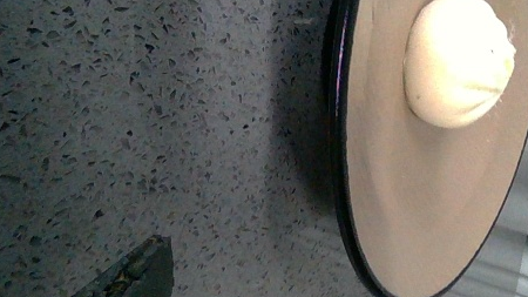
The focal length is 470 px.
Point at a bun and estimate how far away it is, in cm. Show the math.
Position in the image: (458, 60)
Opposite edges: (406, 51), (512, 72)
Size in pixels = sqrt((512 - 406)^2 + (72 - 51)^2) = 108 px
Actual size ≈ 4.5 cm
Distance = focal length * actual size / size in pixels = 470 * 4.5 / 108 = 19.6 cm
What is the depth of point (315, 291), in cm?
22.6
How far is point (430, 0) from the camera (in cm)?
21.7
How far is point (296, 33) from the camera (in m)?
0.177
